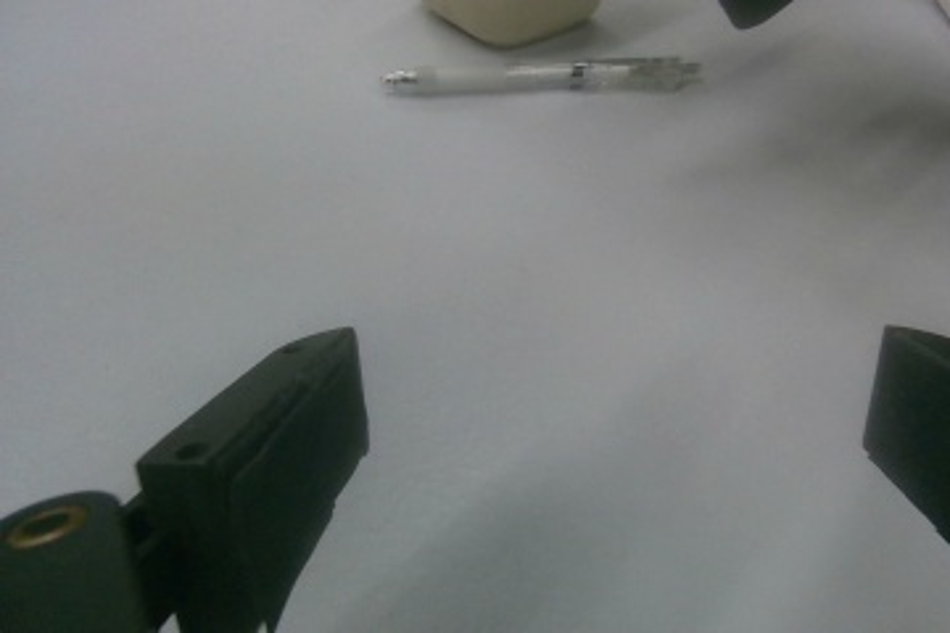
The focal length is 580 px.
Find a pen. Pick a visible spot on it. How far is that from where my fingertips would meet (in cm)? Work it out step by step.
Where the fingertips would meet: pixel (608, 354), depth ≈ 11.4 cm
Pen: pixel (542, 77), depth ≈ 26.2 cm
Forward = object depth - fingertip depth = 26.2 - 11.4 = 14.8 cm
Right of the fingertips ≈ -1.8 cm
Down from the fingertips ≈ -11.7 cm
Total distance = √(forward² + right² + down²) = √(14.8² + (-1.8)² + (-11.7)²) = 19.0 cm
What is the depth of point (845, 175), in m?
0.240
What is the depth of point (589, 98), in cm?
26.1
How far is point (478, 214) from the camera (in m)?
0.205
